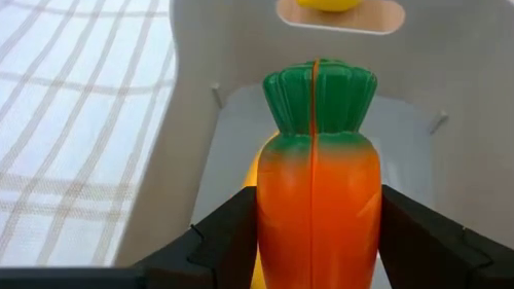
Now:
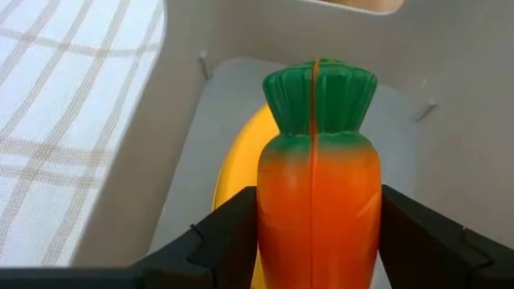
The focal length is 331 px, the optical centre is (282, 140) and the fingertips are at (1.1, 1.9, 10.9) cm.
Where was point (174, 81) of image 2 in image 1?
[189, 115]
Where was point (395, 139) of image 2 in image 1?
[409, 151]
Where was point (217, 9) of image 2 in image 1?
[226, 42]
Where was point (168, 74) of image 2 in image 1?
[183, 109]
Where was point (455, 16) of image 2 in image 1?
[457, 30]
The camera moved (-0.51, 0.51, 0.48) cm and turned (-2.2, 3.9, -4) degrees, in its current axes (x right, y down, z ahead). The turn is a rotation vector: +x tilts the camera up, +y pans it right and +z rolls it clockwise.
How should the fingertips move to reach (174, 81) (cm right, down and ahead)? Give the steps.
Match in image 1: (189, 115)
Lens distortion: small
With the camera's turn undone = (189, 115) rotated by (2.2, -3.9, 4) degrees = (166, 94)
Disparity in y = 94 - 81 = 13 px
Pixels from centre = 94 - 140 = -46 px
Depth = (focal length * move down - pixels from centre * move ahead) / disparity = (331 * 0.51 - (-46) * 0.48) / 13 = (168.81 - (-22.08)) / 13 = 190.89 / 13 = 14.7 cm
Right of the camera = (x - centre x) * depth / focal length = (174 - 282) * 14.7 / 331 = -4.8 cm
Down from the camera = (y - centre y) * depth / focal length = (81 - 140) * 14.7 / 331 = -2.6 cm
Offset = (right, down, depth) - fingertips = (-4.8, -2.6, 14.7) - (1.1, 1.9, 10.9) = (-5.9, -4.5, 3.8) cm
Between the fingers? no
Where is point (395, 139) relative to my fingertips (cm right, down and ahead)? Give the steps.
Match in image 1: (409, 151)
Lens distortion: small
With the camera's turn undone = (409, 151) rotated by (2.2, -3.9, 4) degrees = (383, 146)
Disparity in x = 383 - 395 = -12 px
Pixels from centre = 383 - 282 = 101 px
Depth = (focal length * move right - pixels from centre * move ahead) / disparity = (331 * (-0.51) - 101 * 0.48) / (-12) = (-168.81 - 48.48) / (-12) = -217.29 / (-12) = 18.1 cm
Right of the camera = (x - centre x) * depth / focal length = (395 - 282) * 18.1 / 331 = 6.2 cm
Down from the camera = (y - centre y) * depth / focal length = (139 - 140) * 18.1 / 331 = -0.1 cm
Offset = (right, down, depth) - fingertips = (6.2, -0.1, 18.1) - (1.1, 1.9, 10.9) = (5.1, -2.0, 7.2) cm
Between the fingers? no
